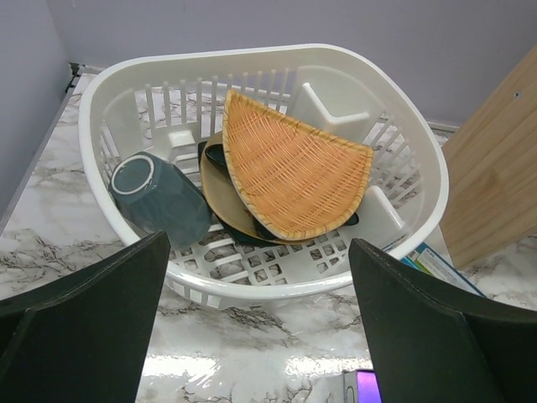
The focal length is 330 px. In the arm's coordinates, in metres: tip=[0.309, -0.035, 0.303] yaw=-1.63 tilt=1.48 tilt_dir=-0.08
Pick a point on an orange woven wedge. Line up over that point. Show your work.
Orange woven wedge: pixel (300, 176)
Where the gripper would land: (216, 359)
Offset right in the image ≈ 0.093 m
Offset up in the image ≈ 0.227 m
Image right, in the arm's axes = (cos(yaw), sin(yaw)) = (cos(-1.63), sin(-1.63)) = (-0.059, -0.998)
Image up, in the arm's axes = (-sin(yaw), cos(yaw)) = (0.998, -0.059)
Move = offset right * image right + offset up * image up = 0.093 * (-0.059, -0.998) + 0.227 * (0.998, -0.059) = (0.221, -0.106) m
Target = tip + move = (0.309, -0.035) + (0.221, -0.106) = (0.530, -0.141) m
Length of the move = sqrt(0.221^2 + (-0.106)^2) = 0.245 m
Already lined up (within 0.02 m)? 0.245 >= 0.02, so no
